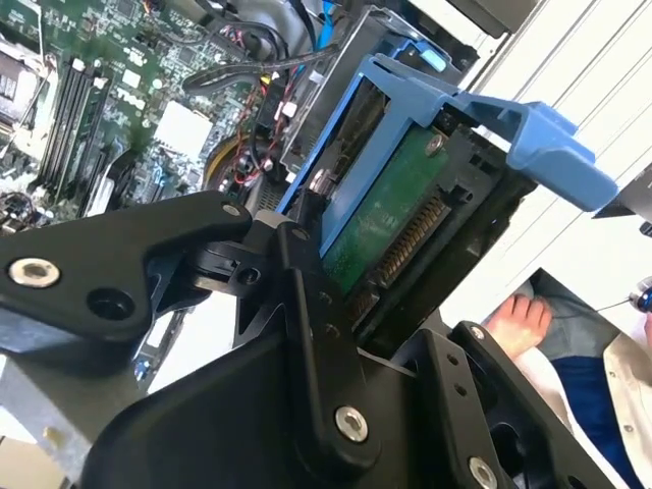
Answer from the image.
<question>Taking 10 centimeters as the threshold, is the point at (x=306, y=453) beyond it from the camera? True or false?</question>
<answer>False</answer>
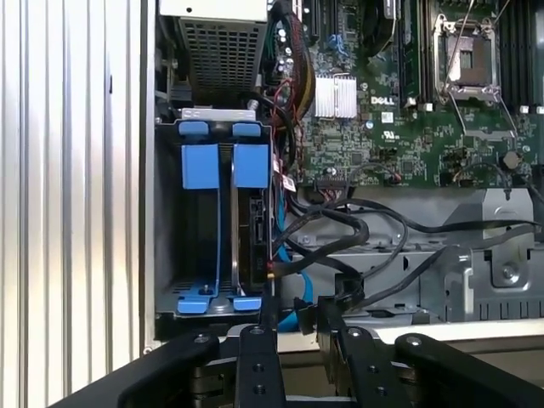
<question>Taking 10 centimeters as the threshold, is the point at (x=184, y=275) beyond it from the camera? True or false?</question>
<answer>True</answer>
